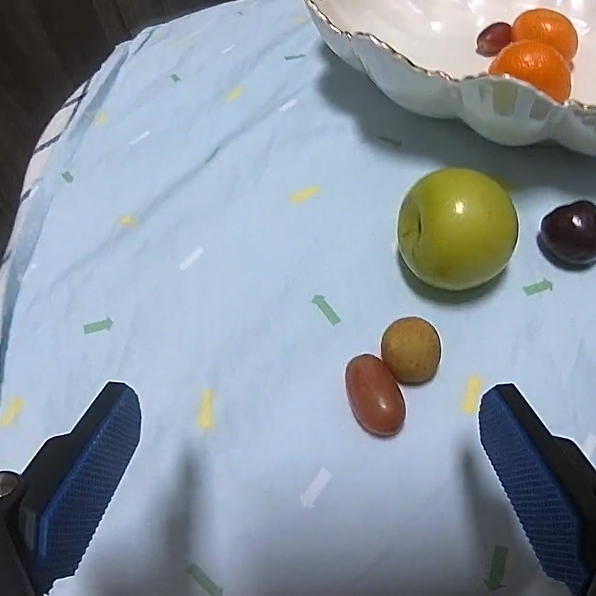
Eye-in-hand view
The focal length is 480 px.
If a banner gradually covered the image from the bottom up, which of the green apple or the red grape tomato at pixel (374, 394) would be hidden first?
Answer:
the red grape tomato
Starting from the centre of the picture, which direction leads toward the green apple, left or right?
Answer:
right
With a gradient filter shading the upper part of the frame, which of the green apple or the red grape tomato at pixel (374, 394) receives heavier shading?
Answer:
the green apple
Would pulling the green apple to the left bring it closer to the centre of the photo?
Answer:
yes
